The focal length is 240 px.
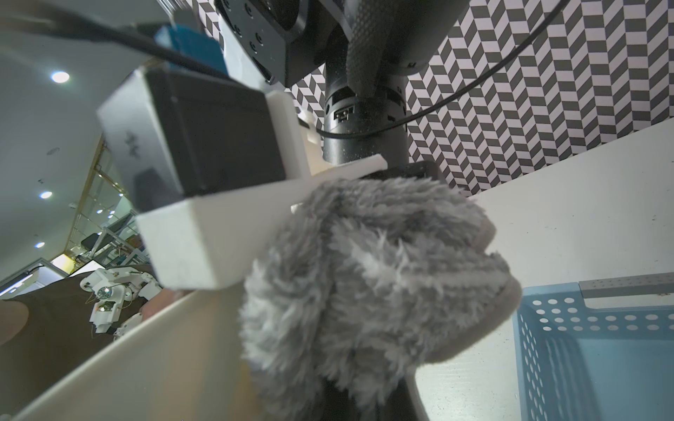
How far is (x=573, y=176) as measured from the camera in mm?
450

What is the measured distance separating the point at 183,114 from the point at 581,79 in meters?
0.617

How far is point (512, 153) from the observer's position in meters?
0.533

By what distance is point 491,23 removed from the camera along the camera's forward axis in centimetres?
42.2

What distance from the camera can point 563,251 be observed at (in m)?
0.361

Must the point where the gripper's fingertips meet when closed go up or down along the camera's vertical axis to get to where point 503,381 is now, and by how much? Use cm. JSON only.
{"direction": "down", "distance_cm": 14.3}

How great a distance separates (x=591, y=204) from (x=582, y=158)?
135 mm

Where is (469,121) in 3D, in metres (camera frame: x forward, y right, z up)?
(0.526, 0.277, 0.196)

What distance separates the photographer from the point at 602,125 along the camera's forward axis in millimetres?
440

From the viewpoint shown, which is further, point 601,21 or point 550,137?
point 550,137

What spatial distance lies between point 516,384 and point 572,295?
11.9 centimetres

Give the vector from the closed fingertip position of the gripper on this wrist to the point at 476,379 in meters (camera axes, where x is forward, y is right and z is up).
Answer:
(0.221, 0.170, -0.154)

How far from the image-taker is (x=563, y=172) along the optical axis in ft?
1.546

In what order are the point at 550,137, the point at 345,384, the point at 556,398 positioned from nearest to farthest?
the point at 345,384
the point at 556,398
the point at 550,137

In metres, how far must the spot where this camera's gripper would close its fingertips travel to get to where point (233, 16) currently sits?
0.191

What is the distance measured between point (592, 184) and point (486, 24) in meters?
0.326

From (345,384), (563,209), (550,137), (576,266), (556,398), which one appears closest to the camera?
(345,384)

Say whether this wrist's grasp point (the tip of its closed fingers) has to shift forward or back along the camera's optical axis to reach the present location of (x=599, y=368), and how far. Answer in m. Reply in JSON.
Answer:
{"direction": "forward", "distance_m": 0.156}

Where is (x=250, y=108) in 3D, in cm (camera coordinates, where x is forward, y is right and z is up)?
(6.5, -2.6, 2.8)

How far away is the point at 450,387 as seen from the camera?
1.084 feet

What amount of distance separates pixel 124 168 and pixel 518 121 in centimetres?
62.4

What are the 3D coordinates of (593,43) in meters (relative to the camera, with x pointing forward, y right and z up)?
(0.386, 0.407, 0.266)

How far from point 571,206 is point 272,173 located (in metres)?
0.533

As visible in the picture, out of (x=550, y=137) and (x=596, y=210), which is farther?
(x=550, y=137)

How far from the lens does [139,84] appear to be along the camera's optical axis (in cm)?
4.7

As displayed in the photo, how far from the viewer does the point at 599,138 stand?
456 millimetres
